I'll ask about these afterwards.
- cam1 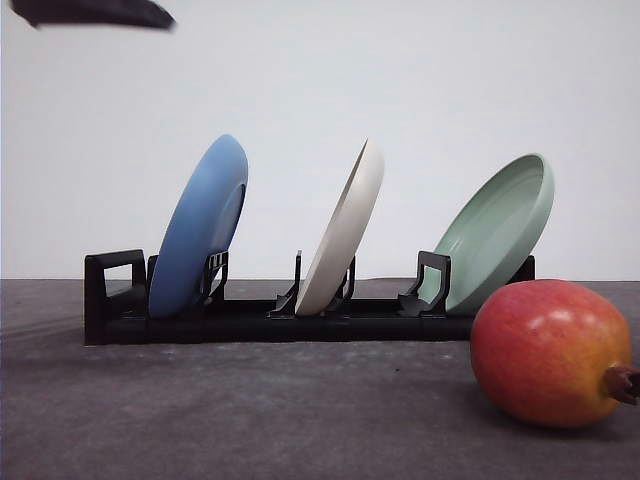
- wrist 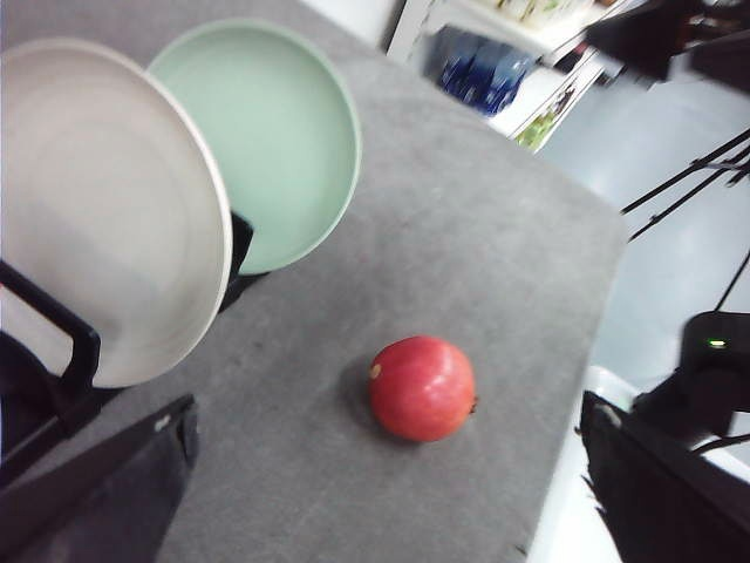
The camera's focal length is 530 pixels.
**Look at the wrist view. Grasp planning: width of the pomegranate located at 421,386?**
8.3 cm

